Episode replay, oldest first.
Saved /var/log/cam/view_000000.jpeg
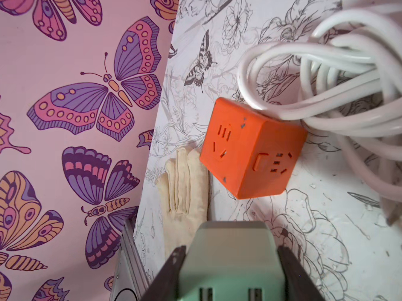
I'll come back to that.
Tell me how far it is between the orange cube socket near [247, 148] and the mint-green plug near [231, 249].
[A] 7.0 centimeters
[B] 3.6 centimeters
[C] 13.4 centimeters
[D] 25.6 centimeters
[A]
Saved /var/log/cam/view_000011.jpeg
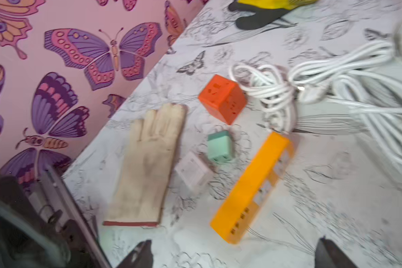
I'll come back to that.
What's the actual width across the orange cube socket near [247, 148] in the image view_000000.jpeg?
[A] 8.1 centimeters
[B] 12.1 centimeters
[A]
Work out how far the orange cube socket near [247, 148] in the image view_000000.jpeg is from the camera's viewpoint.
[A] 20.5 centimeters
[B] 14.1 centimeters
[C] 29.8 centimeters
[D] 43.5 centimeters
[B]
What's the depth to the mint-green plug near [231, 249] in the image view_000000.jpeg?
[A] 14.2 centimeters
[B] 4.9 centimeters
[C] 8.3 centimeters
[C]
